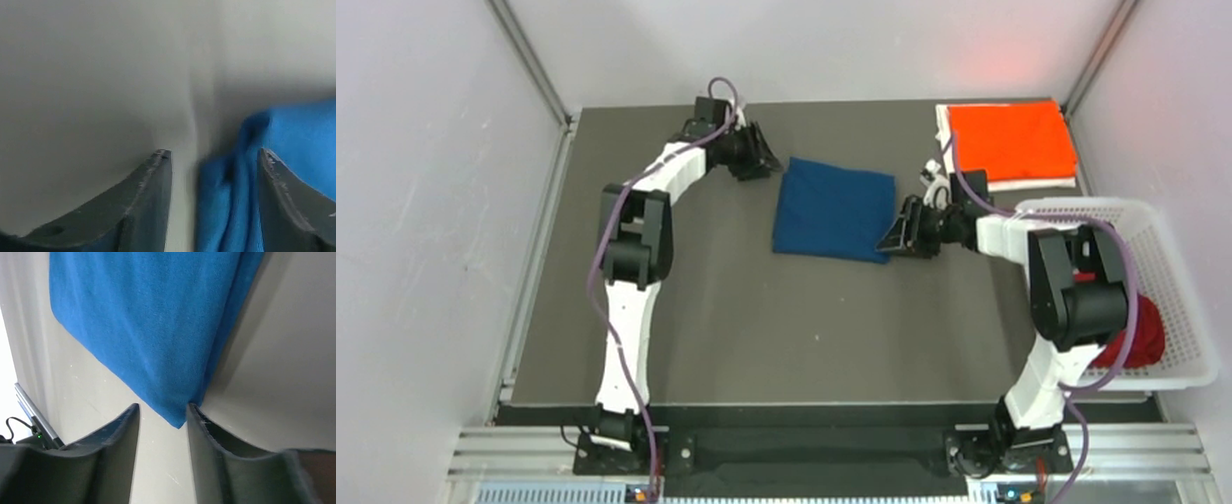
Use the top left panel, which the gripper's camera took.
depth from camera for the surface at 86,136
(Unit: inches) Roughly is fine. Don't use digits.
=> five inches
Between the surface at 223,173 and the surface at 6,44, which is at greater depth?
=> the surface at 223,173
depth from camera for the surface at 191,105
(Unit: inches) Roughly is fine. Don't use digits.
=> six inches
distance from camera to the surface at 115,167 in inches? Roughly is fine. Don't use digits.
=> six inches
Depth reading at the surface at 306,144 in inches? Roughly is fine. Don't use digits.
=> seven inches
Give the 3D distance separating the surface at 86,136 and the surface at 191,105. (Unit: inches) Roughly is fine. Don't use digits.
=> two inches
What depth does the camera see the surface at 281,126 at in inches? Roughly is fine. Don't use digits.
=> six inches
